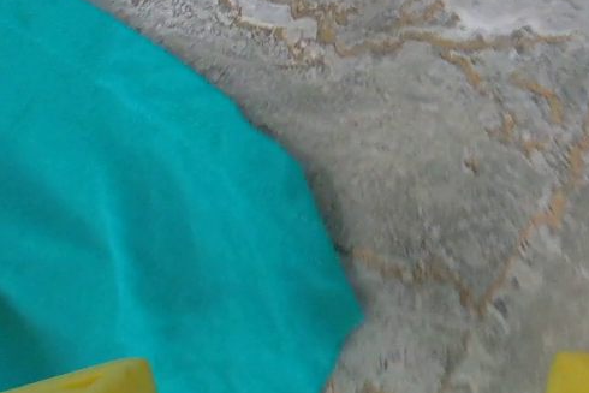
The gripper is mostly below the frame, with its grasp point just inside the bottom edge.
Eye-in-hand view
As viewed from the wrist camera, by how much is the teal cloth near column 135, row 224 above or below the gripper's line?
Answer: 1.4 cm up
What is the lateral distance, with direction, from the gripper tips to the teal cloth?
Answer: 5.7 cm left
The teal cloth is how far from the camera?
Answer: 12.3 cm
